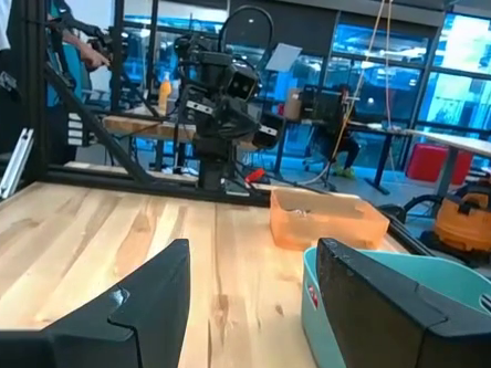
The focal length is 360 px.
in-plane offset from the gripper's centerline to the teal basket at (446,276)	right 24.5 centimetres, down 18.2 centimetres
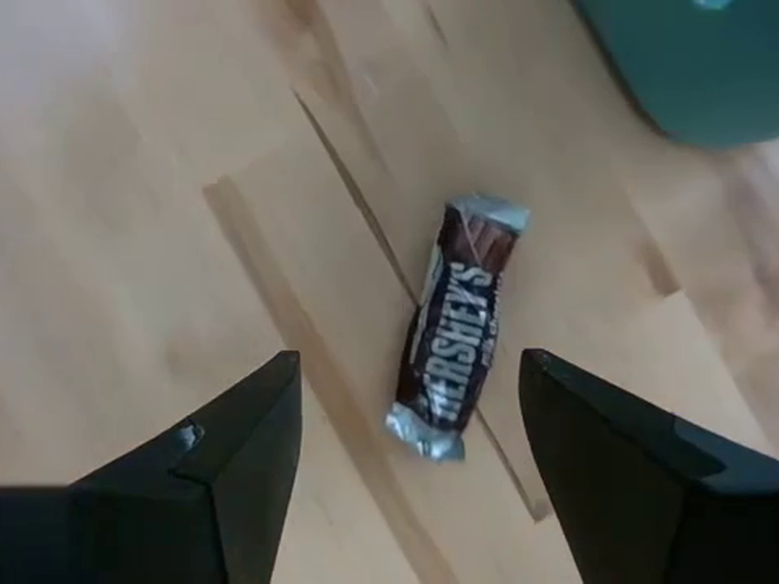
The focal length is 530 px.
in-plane offset from the gripper's centerline to the teal basket at (744,72)	right 8.5 centimetres, up 6.0 centimetres
